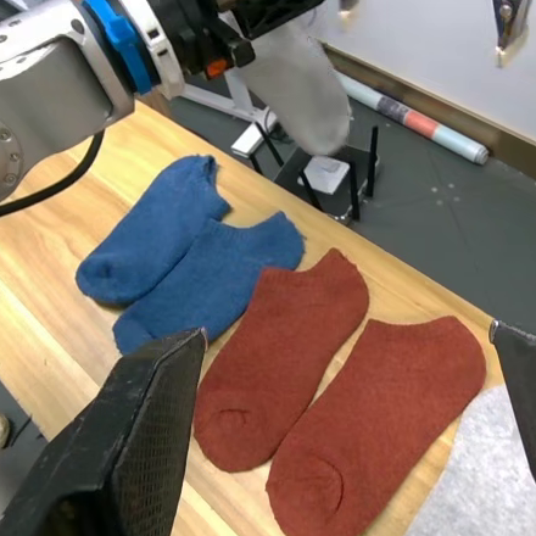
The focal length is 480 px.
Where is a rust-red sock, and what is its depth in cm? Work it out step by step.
Location: (407, 379)
Edge pixels: (283, 530), (455, 318)
Apparent size = sqrt((455 - 283)**2 + (530 - 318)**2) = 273 px
True size ~ 20.0 cm
Depth = focal length * true size / apparent size = 480 * 20.0 / 273 = 35.2 cm
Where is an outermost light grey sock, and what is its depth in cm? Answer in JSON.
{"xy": [483, 528], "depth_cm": 29.9}
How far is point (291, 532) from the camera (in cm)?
31.7
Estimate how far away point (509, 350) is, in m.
0.10
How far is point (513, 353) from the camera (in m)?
0.10
